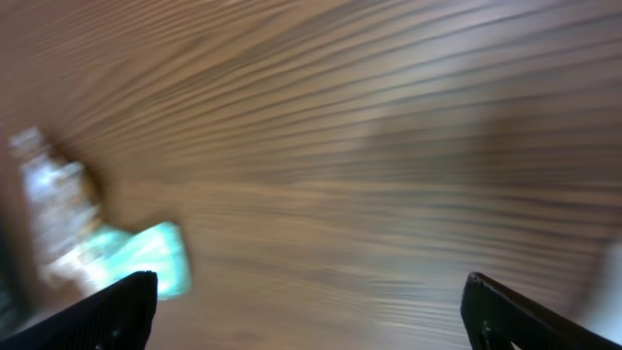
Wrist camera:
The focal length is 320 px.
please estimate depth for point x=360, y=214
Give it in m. 0.226 metres
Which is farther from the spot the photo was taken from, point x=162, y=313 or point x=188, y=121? point x=162, y=313
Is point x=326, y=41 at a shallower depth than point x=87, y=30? yep
